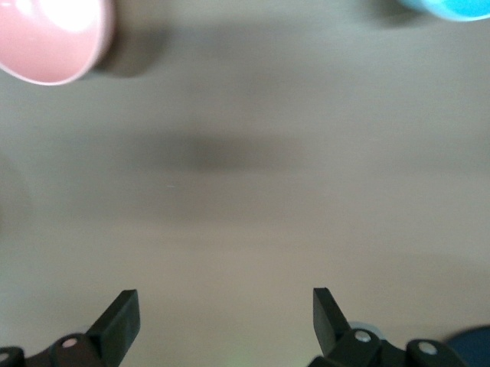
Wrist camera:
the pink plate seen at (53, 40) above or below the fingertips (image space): above
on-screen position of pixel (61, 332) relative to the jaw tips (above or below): below
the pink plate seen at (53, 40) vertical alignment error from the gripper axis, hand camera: 0.190 meters up
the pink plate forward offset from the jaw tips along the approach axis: 0.160 meters
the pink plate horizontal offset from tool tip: 0.184 meters to the left
